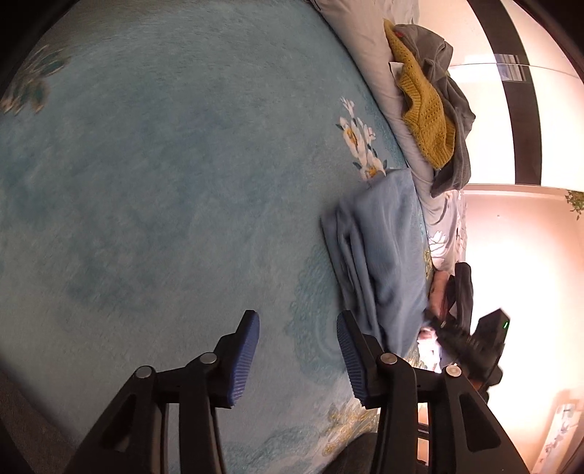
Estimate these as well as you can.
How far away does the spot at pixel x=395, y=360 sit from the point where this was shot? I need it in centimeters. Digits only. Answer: 7.5
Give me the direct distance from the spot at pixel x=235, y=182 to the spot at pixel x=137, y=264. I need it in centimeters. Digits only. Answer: 9.4
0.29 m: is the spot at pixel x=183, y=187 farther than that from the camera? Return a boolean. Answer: false
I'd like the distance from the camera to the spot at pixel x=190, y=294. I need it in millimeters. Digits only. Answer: 141
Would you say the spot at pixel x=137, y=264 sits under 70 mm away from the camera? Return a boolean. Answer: false
